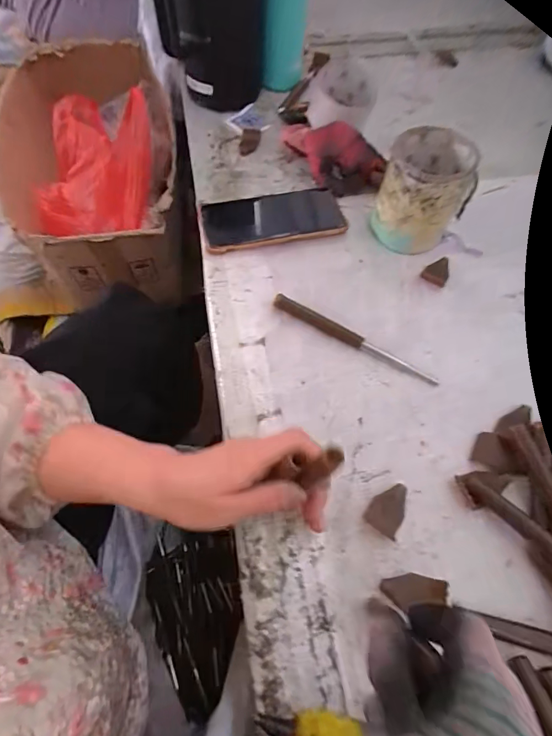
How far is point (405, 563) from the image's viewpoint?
294 millimetres

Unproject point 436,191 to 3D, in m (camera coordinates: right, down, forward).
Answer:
(0.152, -0.167, 0.374)

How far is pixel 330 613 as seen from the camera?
0.277 m

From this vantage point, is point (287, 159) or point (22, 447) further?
point (287, 159)

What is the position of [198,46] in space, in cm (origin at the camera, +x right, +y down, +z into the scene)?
(-11.4, -47.8, 58.8)

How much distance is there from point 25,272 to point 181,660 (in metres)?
0.772

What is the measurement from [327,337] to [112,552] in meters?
0.380

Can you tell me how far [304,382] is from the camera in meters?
0.369

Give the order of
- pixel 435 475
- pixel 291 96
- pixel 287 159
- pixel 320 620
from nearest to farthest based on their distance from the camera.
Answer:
pixel 320 620 < pixel 435 475 < pixel 287 159 < pixel 291 96

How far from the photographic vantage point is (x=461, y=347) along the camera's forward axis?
0.390 m

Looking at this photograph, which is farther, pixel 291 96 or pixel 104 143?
pixel 104 143

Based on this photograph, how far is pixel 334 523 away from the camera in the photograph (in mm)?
309

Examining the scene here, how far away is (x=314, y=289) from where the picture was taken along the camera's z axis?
16.64 inches

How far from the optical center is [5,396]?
29.5 cm

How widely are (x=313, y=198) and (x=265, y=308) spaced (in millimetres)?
192

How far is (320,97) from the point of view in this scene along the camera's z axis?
553 mm

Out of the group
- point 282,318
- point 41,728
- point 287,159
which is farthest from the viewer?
point 287,159

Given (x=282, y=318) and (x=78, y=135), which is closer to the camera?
(x=282, y=318)

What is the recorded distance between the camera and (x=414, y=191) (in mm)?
384

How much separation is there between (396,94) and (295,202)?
0.930ft

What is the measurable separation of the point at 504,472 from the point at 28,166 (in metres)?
1.001

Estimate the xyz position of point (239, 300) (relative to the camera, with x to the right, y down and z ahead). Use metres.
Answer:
(-0.037, -0.069, 0.409)

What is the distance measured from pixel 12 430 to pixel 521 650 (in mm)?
376
